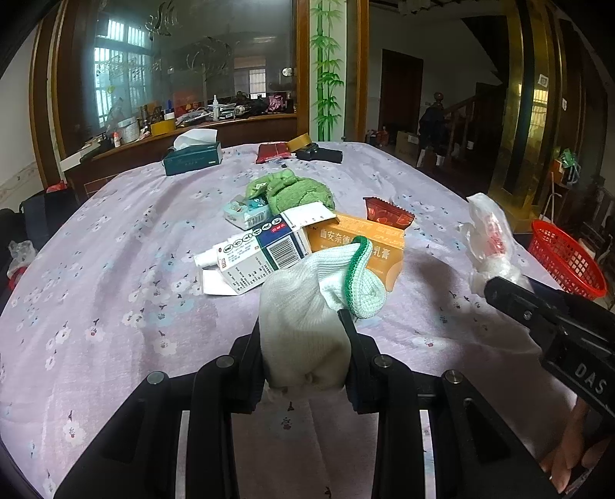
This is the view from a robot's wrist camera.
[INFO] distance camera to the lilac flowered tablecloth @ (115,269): 21.1 cm
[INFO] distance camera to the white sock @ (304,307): 9.3 cm
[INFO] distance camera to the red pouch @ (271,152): 56.0 cm
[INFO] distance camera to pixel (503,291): 10.5 cm
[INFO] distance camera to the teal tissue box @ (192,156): 48.9 cm
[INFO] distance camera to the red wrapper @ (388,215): 20.5 cm
